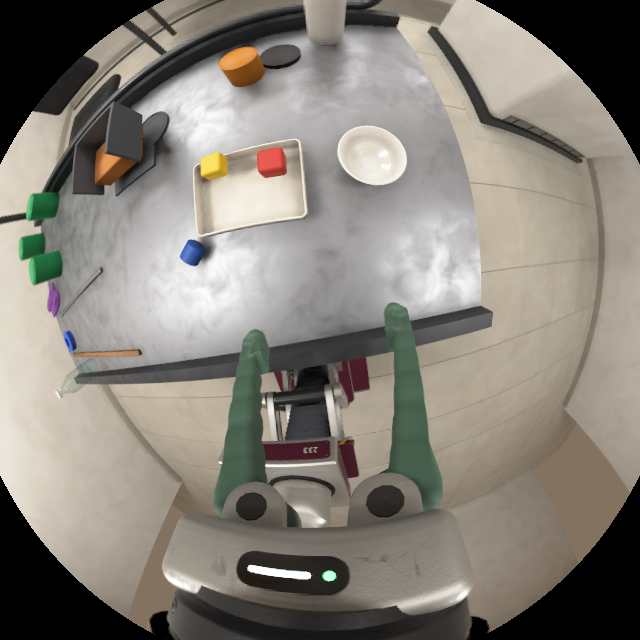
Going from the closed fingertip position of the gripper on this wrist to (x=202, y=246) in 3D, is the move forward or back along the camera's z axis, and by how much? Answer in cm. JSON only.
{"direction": "forward", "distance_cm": 13.4}

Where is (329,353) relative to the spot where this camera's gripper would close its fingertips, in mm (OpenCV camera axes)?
(11, 46, 165)

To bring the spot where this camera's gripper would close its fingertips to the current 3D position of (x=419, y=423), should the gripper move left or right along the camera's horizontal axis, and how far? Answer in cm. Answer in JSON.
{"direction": "right", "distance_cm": 2.9}

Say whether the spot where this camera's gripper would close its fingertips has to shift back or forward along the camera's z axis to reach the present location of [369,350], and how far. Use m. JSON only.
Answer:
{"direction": "forward", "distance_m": 0.161}

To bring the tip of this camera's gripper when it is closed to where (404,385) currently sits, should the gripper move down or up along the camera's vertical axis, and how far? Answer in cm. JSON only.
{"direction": "down", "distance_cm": 1.9}

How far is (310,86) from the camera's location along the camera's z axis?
8.35 inches

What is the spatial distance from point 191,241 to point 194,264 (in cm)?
3.9

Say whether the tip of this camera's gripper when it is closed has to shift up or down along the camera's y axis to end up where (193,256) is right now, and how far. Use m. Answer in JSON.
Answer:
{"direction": "up", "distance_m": 0.110}

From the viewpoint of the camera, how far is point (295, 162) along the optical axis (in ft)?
0.883

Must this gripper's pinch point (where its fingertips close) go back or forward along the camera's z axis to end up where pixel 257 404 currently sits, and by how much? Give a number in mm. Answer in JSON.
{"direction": "back", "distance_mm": 74}

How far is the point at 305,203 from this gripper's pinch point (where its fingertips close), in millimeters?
198

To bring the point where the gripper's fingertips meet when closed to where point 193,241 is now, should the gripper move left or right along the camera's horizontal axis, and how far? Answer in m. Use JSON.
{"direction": "left", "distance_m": 0.213}

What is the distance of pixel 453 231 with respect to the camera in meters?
0.298

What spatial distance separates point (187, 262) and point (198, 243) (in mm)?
38

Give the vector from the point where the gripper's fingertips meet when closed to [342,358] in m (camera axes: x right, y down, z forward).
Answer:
(0.032, 0.054, 0.168)

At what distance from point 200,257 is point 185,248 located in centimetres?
3.1

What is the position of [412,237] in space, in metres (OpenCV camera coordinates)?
(0.150, -0.134, 0.308)

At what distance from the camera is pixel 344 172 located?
276 mm

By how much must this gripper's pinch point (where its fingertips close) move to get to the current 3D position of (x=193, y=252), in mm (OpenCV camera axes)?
(-206, -116, 117)

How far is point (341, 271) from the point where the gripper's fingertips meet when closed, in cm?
18.3
